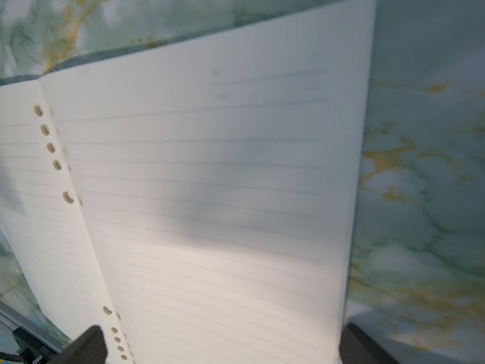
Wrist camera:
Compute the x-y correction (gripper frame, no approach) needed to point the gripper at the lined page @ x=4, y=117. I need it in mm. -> Left by 133 millimetres / up by 63 millimetres
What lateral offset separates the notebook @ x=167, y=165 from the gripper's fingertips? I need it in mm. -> Left by 20 millimetres
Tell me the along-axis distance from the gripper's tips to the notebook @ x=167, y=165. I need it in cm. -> 3.7 centimetres
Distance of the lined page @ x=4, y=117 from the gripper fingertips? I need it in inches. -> 6.9 inches
